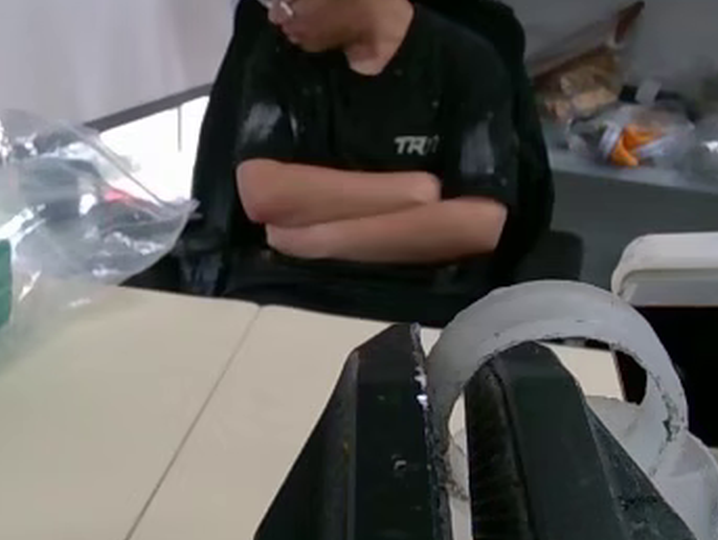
**Question:** Which one's nearer, the point at <17, 285> or the point at <97, 522>?
**Answer:** That would be the point at <97, 522>.

**Question:** Which one's nearer, the point at <225, 168> or the point at <3, 413>?
**Answer:** That would be the point at <3, 413>.

**Question:** Which one's nearer, the point at <601, 329> or the point at <340, 158>?
**Answer:** That would be the point at <601, 329>.

**Question:** Does the point at <235, 141> fall at a range of less than 110 inches from the camera?
**Answer:** yes

